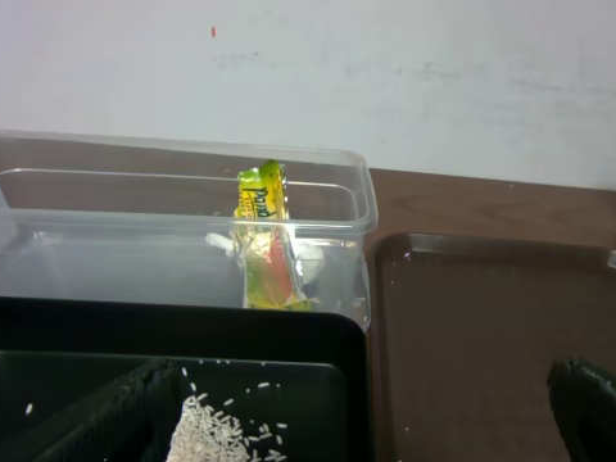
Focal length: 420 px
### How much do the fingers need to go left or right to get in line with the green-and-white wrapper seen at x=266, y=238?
Around 2.7 inches to the left.

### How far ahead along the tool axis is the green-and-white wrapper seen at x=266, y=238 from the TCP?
Around 7.5 inches to go.

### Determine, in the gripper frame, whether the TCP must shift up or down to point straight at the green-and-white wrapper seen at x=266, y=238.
Move the gripper down.

